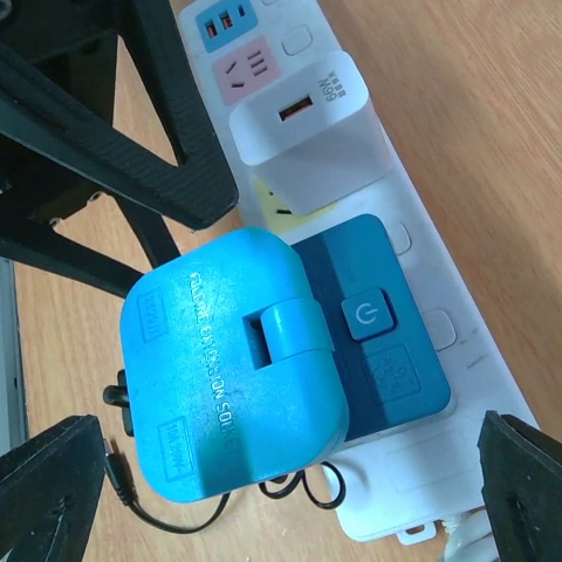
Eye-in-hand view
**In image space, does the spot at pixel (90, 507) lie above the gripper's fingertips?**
No.

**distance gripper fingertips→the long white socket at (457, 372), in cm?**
Something like 9.5 cm.

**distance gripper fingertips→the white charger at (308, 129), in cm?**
Something like 10.7 cm.

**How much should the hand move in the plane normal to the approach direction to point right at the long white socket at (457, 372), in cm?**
It's 6.1 cm to the right and 3.2 cm down in the gripper's frame.

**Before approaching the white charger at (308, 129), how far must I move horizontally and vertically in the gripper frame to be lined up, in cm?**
In the gripper frame, pointing the fingers straight at the white charger at (308, 129) calls for a shift of 0.6 cm to the right and 4.9 cm up.

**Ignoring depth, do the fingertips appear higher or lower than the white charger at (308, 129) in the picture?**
In the picture, the fingertips appear lower than the white charger at (308, 129).

